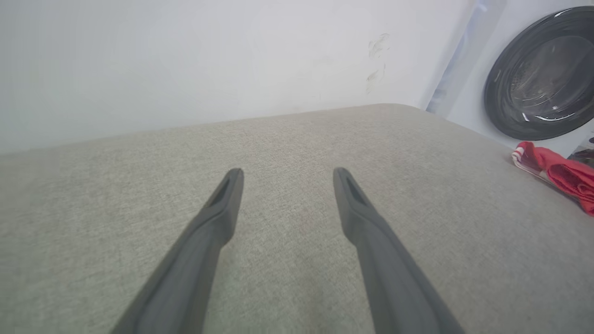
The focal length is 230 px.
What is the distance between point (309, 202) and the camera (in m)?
0.20

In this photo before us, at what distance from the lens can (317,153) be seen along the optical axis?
270mm

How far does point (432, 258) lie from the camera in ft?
0.54

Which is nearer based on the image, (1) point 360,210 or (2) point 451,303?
(1) point 360,210

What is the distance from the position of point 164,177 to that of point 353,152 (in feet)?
0.68

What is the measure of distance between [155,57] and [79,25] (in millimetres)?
101

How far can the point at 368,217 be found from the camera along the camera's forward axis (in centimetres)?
7.6

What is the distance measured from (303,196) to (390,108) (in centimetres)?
40.6

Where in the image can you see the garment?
[566,176]

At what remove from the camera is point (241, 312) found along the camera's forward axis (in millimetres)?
117

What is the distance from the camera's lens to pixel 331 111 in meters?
0.45

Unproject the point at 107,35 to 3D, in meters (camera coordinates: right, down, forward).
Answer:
(-0.277, -0.182, 0.320)

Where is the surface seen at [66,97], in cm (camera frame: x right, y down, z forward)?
(-34.4, -9.3, 32.3)

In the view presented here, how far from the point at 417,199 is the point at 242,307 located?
0.602ft

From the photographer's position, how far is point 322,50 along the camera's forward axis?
0.56 m

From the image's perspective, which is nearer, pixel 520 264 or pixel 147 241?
pixel 147 241

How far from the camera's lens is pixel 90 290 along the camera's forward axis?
0.11m

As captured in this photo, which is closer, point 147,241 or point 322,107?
point 147,241
